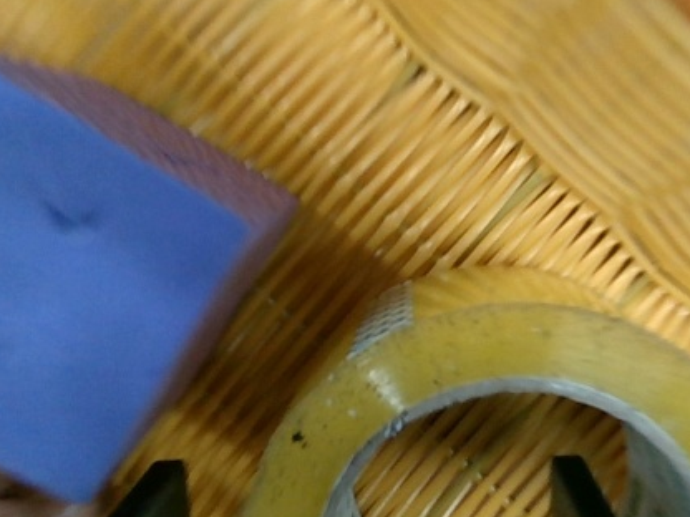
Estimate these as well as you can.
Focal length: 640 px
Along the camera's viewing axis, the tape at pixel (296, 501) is 127 millimeters out.
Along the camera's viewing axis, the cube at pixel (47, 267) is 121 millimeters out.
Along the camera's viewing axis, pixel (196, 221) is 120 millimeters out.
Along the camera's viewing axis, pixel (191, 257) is 121 millimeters out.
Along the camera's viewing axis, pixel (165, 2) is 172 millimeters out.
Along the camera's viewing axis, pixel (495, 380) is 119 millimeters out.
